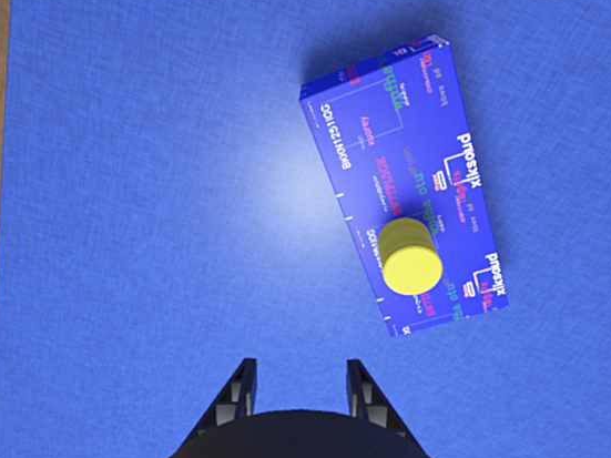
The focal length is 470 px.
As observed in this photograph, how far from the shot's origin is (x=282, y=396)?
1.715 feet

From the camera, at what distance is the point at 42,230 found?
16.79 inches

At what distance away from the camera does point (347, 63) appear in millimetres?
351

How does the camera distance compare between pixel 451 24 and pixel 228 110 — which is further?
pixel 228 110

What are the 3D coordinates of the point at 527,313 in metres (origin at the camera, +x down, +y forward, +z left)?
(0.081, 0.458, -0.214)

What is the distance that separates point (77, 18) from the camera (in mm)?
340

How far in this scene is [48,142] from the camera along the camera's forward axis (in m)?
0.386

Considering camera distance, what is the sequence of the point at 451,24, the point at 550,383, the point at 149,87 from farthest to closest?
the point at 550,383 → the point at 149,87 → the point at 451,24

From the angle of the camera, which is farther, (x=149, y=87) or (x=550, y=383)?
(x=550, y=383)

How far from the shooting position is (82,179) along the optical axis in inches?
15.79

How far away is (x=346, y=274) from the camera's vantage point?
44.1cm

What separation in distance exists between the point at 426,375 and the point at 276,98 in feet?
1.073

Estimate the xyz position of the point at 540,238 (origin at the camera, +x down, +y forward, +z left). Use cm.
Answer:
(0.9, 41.8, -20.6)

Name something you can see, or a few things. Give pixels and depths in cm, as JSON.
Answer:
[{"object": "cylinder", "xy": [408, 256], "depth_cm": 32.4}, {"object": "box", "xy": [408, 171], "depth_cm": 34.1}]

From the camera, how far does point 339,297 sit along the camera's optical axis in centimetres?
45.5

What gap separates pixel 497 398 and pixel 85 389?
1.498 feet

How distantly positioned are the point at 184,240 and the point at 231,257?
45 mm

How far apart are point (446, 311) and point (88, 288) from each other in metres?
0.337
